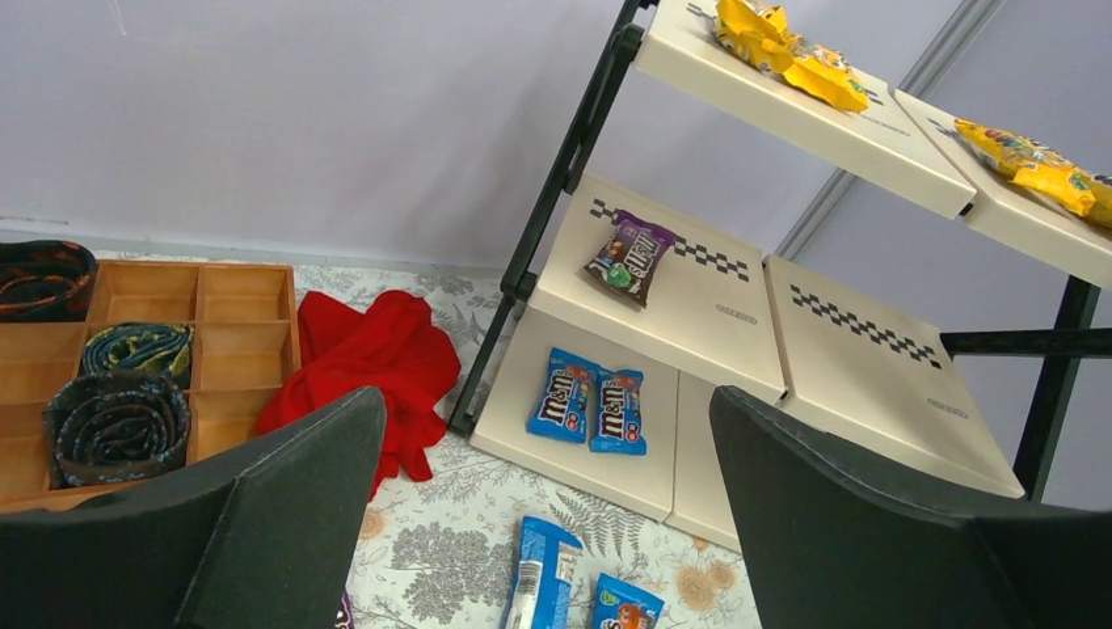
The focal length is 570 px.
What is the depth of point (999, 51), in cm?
74.5
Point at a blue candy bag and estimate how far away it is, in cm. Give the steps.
Pixel: (550, 544)
Edges: (515, 572), (572, 582)
Apparent size = √((572 - 515)² + (582 - 572)²) = 58 px
True size ≈ 5.3 cm
Depth = focal length × true size / apparent size = 570 × 5.3 / 58 = 52.1 cm
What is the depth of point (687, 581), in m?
0.579
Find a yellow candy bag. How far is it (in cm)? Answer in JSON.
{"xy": [1036, 169], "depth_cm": 38.5}
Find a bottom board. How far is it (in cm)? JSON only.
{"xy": [623, 478], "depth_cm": 61.0}
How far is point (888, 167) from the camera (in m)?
0.345
